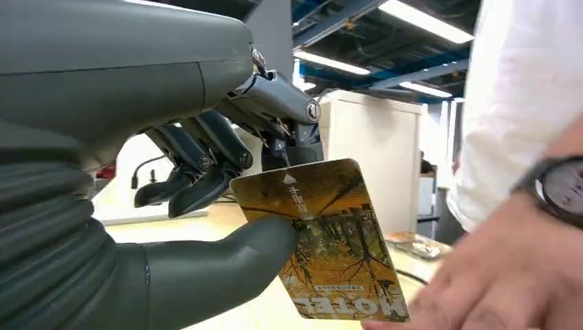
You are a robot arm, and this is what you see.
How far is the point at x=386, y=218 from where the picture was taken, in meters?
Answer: About 0.50 m from the camera.
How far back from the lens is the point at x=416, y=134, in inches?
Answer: It's 20 in away.
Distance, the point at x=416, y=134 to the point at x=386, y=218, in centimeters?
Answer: It's about 15 cm.
